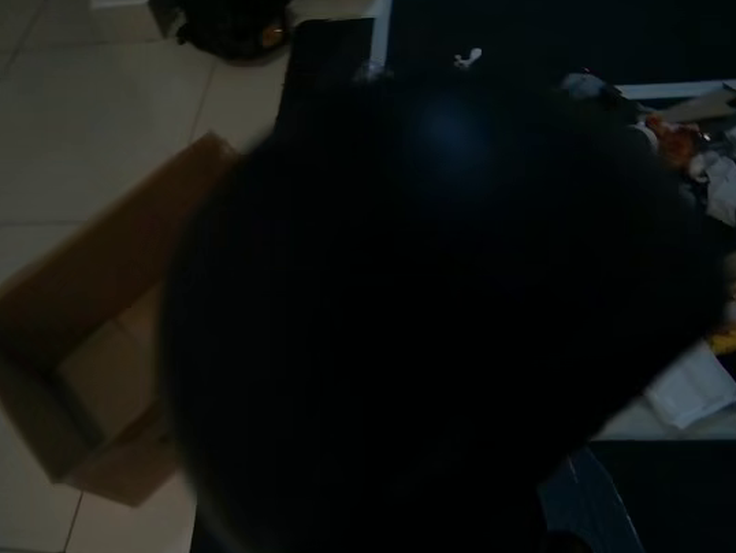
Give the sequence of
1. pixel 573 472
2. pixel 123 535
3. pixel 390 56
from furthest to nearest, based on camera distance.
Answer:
pixel 390 56, pixel 123 535, pixel 573 472

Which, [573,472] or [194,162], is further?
[194,162]

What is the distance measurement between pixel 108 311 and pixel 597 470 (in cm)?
96.1

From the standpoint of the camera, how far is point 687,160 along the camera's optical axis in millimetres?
937

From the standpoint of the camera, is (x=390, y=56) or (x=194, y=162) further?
(x=390, y=56)

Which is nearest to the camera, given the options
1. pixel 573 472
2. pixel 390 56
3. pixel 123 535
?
pixel 573 472

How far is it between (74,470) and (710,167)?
3.386 ft

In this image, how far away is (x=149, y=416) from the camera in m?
0.68

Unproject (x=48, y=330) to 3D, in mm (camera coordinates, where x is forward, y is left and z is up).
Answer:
(852, 501, -85)

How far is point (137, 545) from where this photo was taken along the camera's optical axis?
0.78 m

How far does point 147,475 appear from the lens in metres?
0.76

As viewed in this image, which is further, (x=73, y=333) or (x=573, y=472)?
(x=73, y=333)

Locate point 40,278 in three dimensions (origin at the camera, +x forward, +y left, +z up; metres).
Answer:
(0.793, 0.478, -0.003)

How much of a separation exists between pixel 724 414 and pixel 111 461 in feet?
2.67

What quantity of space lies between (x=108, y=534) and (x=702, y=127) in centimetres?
115.9

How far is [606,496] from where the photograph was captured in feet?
0.25

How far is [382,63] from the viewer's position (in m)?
1.21

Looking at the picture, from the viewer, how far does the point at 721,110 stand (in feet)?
3.21

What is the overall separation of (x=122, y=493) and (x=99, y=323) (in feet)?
0.99

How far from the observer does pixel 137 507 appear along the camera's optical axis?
0.80 metres

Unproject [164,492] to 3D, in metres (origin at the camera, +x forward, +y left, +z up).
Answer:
(0.810, 0.303, -0.321)

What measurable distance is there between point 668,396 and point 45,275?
0.90 m

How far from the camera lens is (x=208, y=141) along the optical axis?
86.3cm
